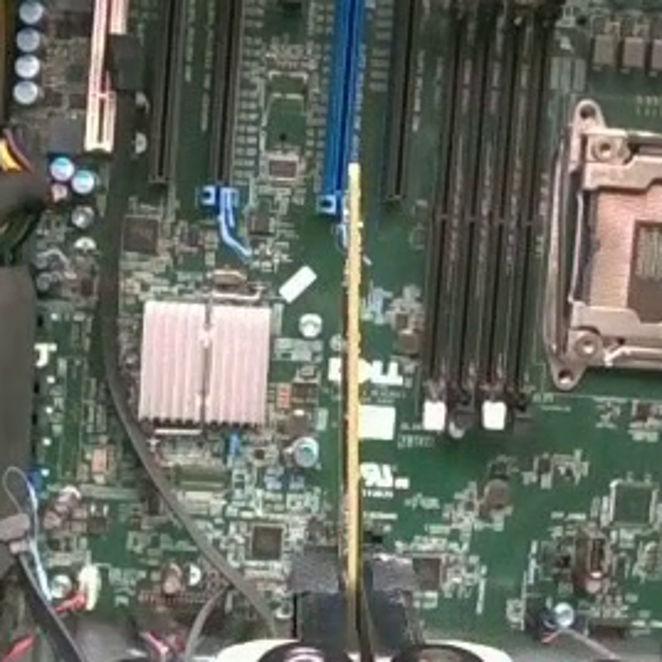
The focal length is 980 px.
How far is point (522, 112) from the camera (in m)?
0.34
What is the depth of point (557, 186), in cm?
34.5
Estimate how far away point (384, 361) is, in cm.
34.8
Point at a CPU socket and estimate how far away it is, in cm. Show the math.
Pixel: (653, 260)
Edge pixels: (646, 369), (661, 138)
Apparent size = sqrt((661 - 646)**2 + (369 - 138)**2) = 231 px
Actual size ~ 8.3 cm
Distance = focal length * actual size / apparent size = 980 * 8.3 / 231 = 35.2 cm
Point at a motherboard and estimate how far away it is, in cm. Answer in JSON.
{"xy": [559, 50], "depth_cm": 34.5}
